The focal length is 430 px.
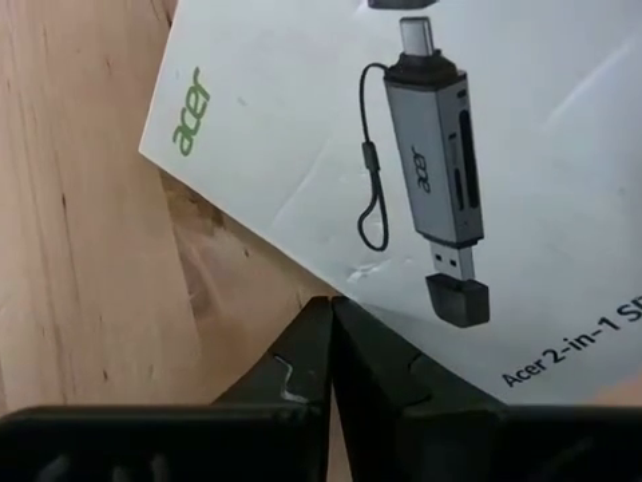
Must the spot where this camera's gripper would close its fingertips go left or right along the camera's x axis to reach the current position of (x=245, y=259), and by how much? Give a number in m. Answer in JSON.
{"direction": "left", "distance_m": 0.023}

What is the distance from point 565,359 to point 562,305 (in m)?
0.012

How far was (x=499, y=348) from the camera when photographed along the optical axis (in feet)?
0.301

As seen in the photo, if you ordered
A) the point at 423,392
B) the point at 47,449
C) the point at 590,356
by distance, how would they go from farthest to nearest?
the point at 590,356 > the point at 423,392 > the point at 47,449

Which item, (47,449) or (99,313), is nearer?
(47,449)

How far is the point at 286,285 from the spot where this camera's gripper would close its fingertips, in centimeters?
1.7

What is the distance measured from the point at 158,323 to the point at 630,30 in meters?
0.101

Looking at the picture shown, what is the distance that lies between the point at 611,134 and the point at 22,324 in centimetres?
11.9

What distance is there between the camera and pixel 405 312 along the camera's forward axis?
98 mm

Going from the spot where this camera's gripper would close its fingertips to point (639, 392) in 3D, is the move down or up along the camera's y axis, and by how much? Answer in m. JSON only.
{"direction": "down", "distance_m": 0.021}

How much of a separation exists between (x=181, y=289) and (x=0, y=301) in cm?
3.9

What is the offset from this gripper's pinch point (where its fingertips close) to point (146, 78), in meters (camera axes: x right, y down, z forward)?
(-0.050, -0.062, 0.000)

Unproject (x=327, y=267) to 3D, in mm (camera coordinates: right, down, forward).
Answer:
(1, 6, 99)

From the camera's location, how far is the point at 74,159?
0.333 feet

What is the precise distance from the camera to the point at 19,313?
9.1 cm

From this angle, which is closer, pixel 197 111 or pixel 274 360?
pixel 274 360

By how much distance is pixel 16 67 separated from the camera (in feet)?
0.339

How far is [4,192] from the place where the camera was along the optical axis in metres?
0.096

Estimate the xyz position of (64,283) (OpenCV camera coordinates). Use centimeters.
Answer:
(-5.8, 1.0, 9.5)

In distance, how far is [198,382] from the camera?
9.7cm

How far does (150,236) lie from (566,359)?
3.67 inches

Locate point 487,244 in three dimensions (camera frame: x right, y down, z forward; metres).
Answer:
(0.032, 0.001, 0.084)

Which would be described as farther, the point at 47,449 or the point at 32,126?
the point at 32,126

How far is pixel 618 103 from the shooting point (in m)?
0.068

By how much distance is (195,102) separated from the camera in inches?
3.65

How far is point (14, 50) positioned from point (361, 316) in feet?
0.353

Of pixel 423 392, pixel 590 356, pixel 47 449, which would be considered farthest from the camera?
pixel 590 356
